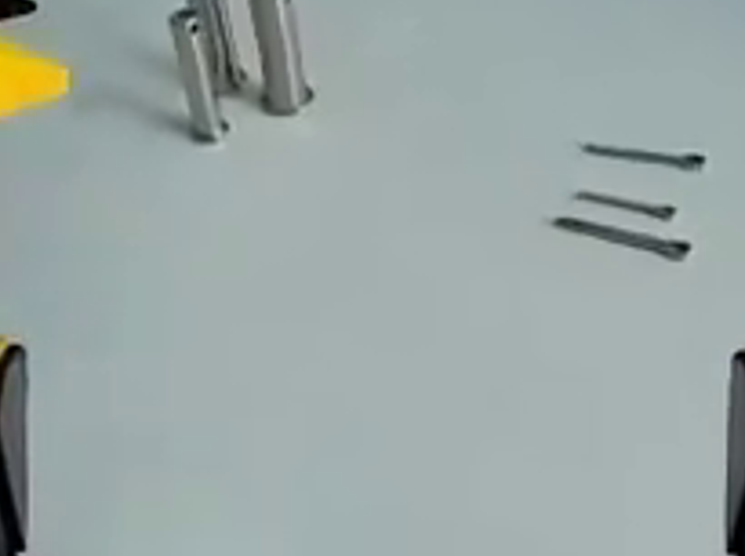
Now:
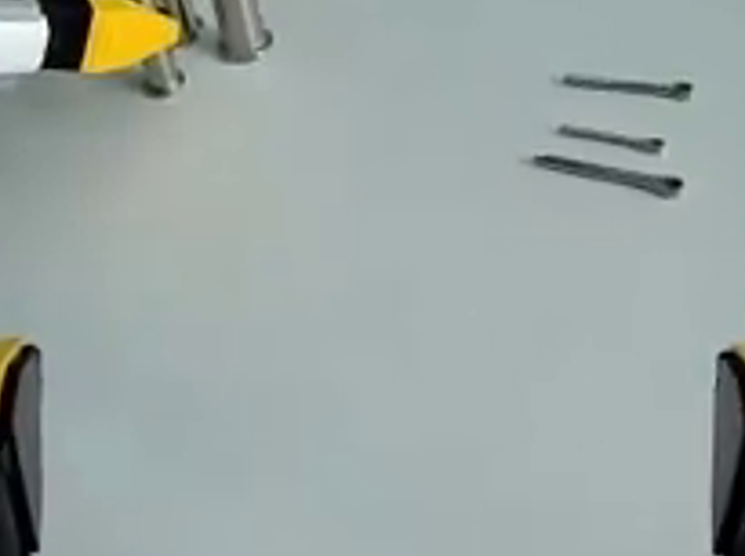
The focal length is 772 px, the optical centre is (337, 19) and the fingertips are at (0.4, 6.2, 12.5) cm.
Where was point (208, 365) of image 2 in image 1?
[236, 395]
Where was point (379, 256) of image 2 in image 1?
[407, 303]
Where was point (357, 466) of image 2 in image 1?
[375, 495]
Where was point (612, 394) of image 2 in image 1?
[618, 437]
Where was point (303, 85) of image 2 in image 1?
[342, 140]
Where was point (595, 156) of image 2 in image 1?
[611, 220]
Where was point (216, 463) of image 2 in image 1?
[235, 485]
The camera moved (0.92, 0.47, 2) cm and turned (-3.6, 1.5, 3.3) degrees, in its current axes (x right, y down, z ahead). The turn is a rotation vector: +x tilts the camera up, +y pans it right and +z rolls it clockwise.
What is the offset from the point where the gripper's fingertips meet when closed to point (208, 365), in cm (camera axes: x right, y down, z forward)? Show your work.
Same point in image 1: (236, 395)
Lens distortion: too large to triangulate
Depth: about 20.7 cm
Right of the camera: about -3.7 cm
Down from the camera: about 10.1 cm
From the fingertips = (right, down, depth) - fingertips = (-3.7, 10.1, 20.7) - (0.4, 6.2, 12.5) = (-4.1, 3.9, 8.2) cm
Between the fingers? no
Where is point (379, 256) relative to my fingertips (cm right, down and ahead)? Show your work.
Same point in image 1: (407, 303)
Lens distortion: too large to triangulate
Depth: about 23.7 cm
Right of the camera: about 1.4 cm
Down from the camera: about 7.5 cm
From the fingertips = (right, down, depth) - fingertips = (1.4, 7.5, 23.7) - (0.4, 6.2, 12.5) = (1.0, 1.3, 11.2) cm
Between the fingers? no
